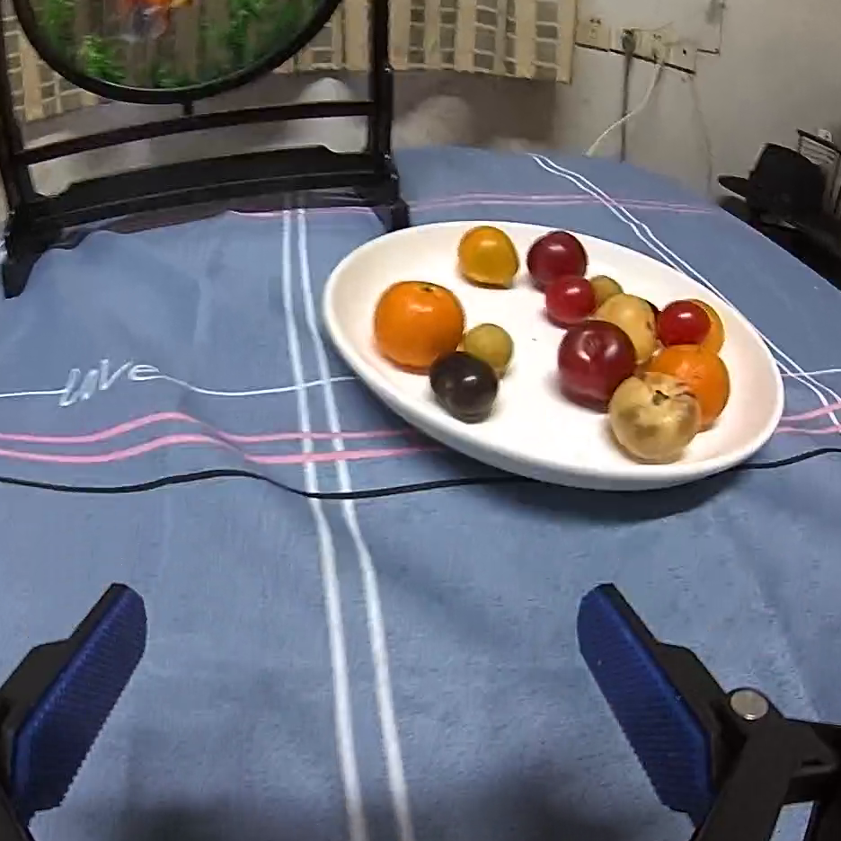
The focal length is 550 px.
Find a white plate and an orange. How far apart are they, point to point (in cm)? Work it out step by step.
White plate: pixel (526, 419), depth ≈ 24.5 cm
Orange: pixel (416, 317), depth ≈ 25.3 cm
Offset in the image plane ≈ 6.9 cm
Depth offset = 25.3 - 24.5 = 0.8 cm
Straight-line distance = sqrt(offset in the image plane^2 + depth offset^2) = sqrt(6.9^2 + 0.8^2) = 6.9 cm
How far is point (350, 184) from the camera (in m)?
0.469
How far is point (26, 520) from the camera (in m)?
0.203
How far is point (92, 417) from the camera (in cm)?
25.3
